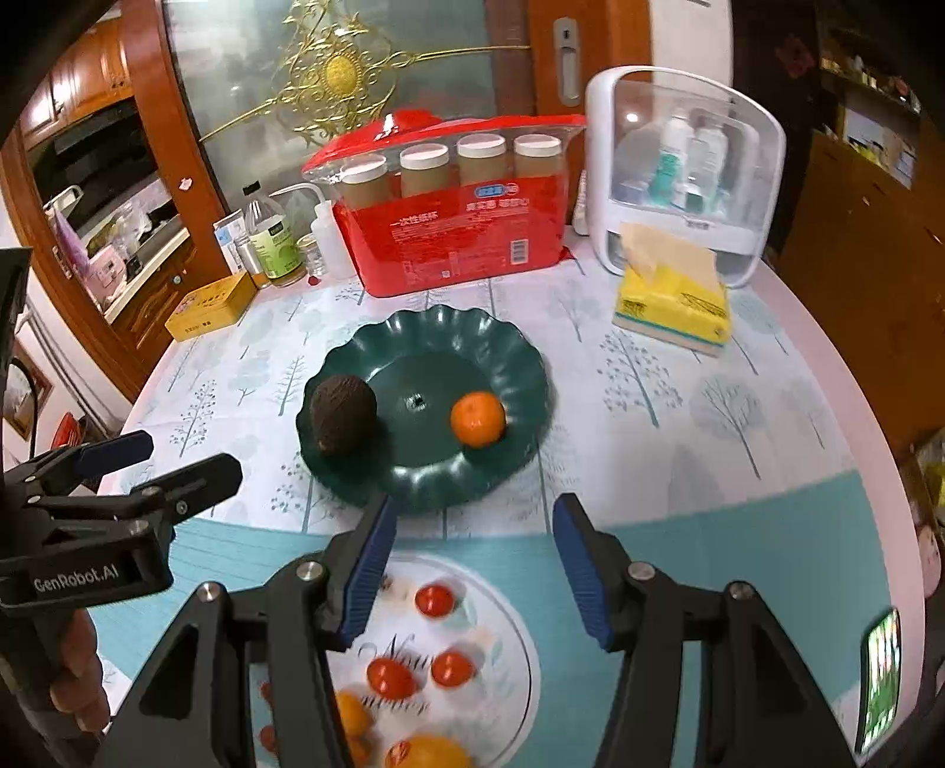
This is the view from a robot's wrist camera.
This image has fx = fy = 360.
Query: If both sat the same distance from one lamp, which of the dark avocado or the dark green scalloped plate near (418,361) would cast the larger shadow?
Result: the dark green scalloped plate
Query: To describe the dark avocado compared to the dark green scalloped plate near (418,361) in real life, which word is inaccurate, bigger or smaller?
Result: bigger
